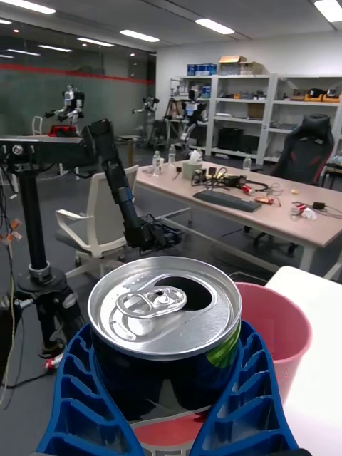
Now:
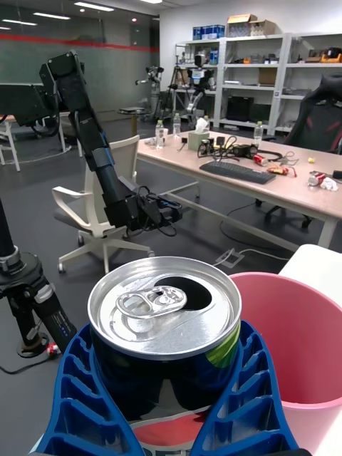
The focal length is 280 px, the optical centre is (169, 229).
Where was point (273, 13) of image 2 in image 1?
[260, 56]
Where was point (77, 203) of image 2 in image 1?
[77, 225]
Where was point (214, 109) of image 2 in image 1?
[206, 138]
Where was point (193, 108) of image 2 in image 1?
[186, 138]
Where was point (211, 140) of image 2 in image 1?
[204, 170]
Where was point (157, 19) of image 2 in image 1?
[153, 55]
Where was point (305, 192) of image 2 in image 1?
[288, 220]
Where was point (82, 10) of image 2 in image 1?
[84, 44]
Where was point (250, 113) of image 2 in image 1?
[240, 143]
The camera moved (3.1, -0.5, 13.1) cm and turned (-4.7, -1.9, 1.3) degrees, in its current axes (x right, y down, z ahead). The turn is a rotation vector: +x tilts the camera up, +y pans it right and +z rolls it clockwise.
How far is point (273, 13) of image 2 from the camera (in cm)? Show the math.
Same point in image 1: (260, 56)
Lens distortion: small
Without the rotation = (260, 56) rotated by (4.7, 1.9, -1.3) degrees = (271, 18)
Parallax in y = 18 - 13 = 5 px, too small to triangulate
Depth by eye ≈ 578.1 cm
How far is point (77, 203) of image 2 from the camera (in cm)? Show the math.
Same point in image 1: (77, 225)
Lens distortion: small
Without the rotation = (77, 225) rotated by (4.7, 1.9, -1.3) degrees = (86, 204)
Parallax in x = 86 - 77 = 9 px, too small to triangulate
Depth by eye ≈ 188.3 cm
